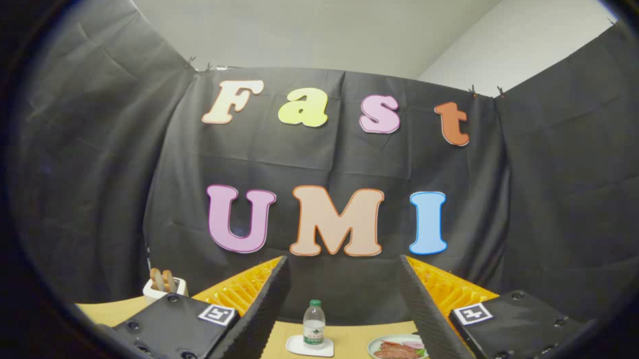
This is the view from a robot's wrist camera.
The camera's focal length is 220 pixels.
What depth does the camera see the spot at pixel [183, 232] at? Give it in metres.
The depth is 0.874 metres.
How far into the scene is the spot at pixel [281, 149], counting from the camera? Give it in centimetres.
Maybe 99.3 centimetres.
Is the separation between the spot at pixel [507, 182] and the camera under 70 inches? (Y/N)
Y
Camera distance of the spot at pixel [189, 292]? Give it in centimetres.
I'd say 77.7 centimetres.
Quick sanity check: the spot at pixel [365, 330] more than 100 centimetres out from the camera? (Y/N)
N
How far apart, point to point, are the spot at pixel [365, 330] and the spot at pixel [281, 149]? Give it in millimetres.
~944 millimetres
